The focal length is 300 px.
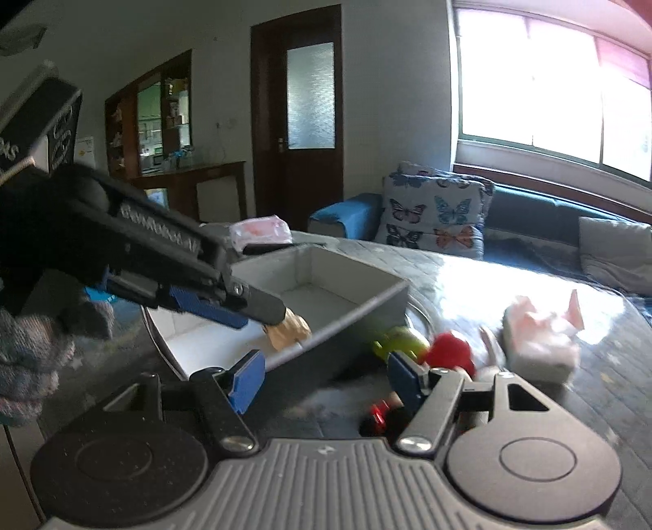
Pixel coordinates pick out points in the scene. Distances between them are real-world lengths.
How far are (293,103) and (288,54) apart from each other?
1.657ft

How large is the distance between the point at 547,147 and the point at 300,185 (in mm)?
2219

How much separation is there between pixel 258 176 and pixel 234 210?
429 millimetres

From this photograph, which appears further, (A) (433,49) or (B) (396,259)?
(A) (433,49)

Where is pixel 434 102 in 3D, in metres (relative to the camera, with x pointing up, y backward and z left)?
(1.184, -1.647, -0.720)

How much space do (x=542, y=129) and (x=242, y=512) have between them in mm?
2947

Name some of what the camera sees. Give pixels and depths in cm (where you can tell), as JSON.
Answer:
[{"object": "wooden door", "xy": [298, 118], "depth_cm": 240.9}, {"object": "glass-fronted cabinet", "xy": [163, 118]}]

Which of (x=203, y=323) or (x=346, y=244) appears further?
(x=346, y=244)

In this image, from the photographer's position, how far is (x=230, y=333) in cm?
37.9

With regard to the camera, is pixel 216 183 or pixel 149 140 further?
pixel 149 140

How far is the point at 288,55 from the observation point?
215.7cm

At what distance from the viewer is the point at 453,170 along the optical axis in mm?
1942

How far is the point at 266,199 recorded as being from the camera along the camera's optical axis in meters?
2.61

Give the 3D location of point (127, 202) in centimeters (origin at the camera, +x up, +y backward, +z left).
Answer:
(2.9, -9.0, 7.1)

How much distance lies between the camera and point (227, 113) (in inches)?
92.68

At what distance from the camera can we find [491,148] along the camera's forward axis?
2.01 m

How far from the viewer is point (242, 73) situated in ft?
7.01

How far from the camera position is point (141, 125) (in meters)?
3.15
